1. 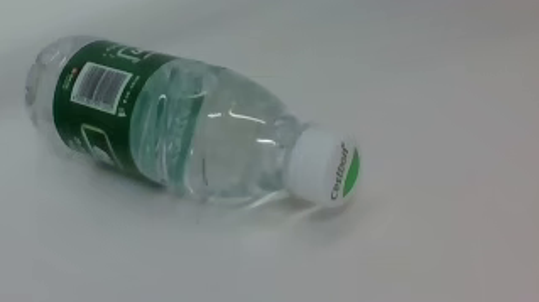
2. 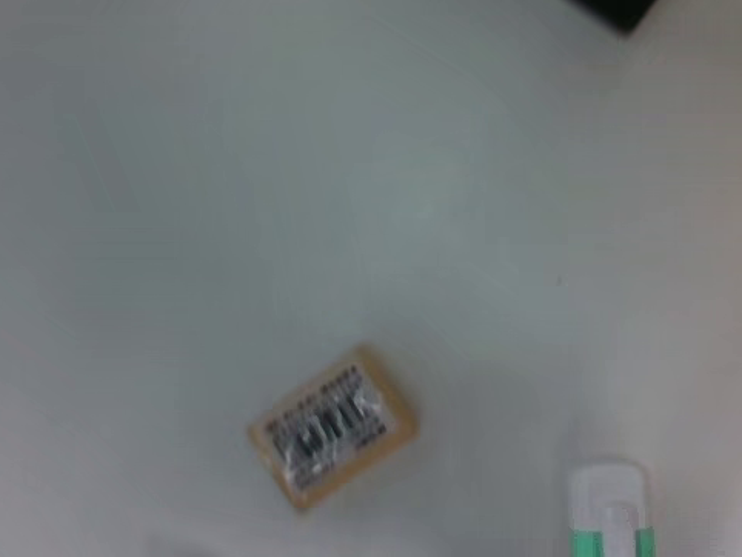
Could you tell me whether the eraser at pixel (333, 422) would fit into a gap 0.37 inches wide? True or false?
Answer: False.
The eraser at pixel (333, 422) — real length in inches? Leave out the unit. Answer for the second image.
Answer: 1.3
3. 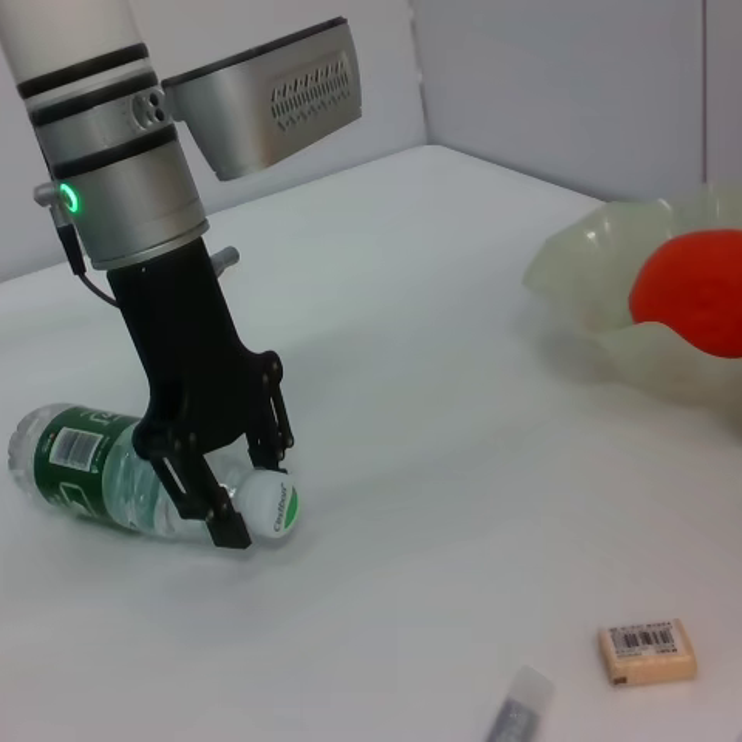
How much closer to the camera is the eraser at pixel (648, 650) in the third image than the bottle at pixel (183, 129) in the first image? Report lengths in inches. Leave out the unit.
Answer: 3.6
